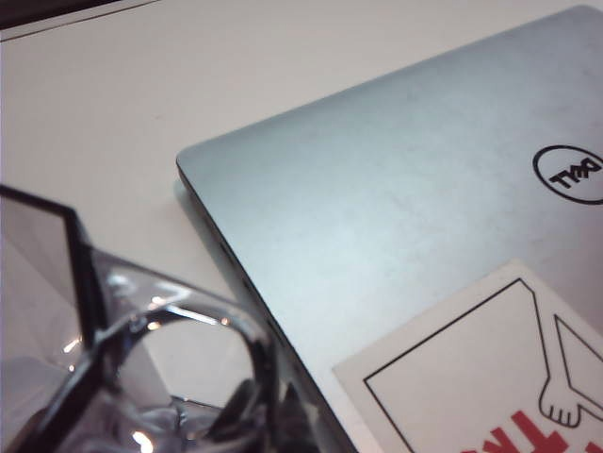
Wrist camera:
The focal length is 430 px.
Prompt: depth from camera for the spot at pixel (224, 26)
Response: 321mm

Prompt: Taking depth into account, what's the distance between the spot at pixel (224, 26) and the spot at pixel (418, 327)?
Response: 269mm

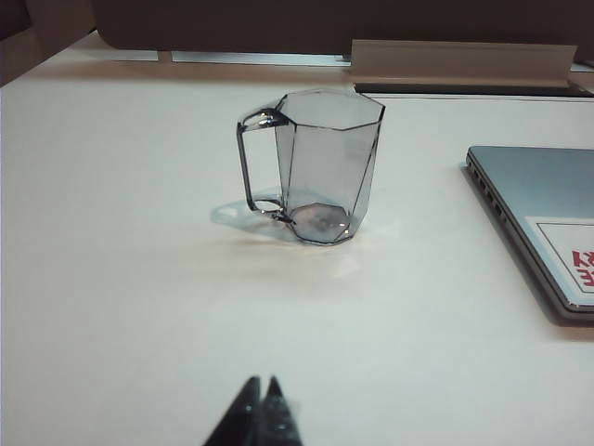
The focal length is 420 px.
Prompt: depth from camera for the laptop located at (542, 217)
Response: 341mm

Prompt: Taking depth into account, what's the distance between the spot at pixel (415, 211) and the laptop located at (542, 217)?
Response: 100mm

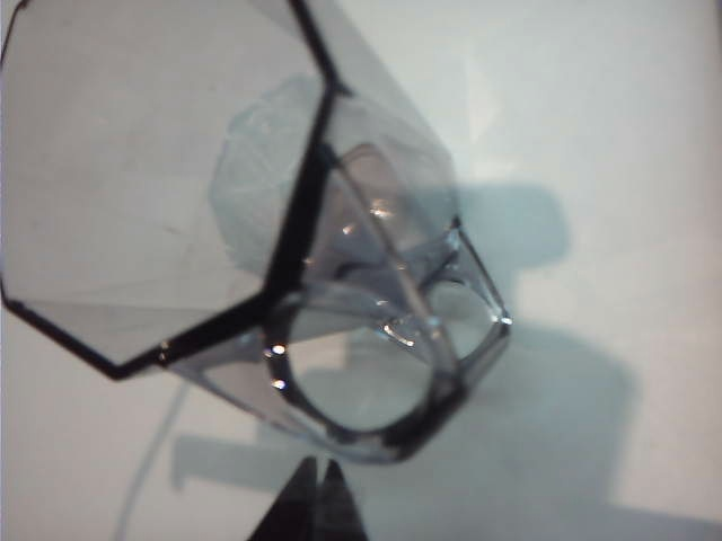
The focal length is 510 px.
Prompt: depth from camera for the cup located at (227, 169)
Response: 212mm

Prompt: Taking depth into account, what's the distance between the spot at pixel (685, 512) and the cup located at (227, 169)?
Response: 194mm

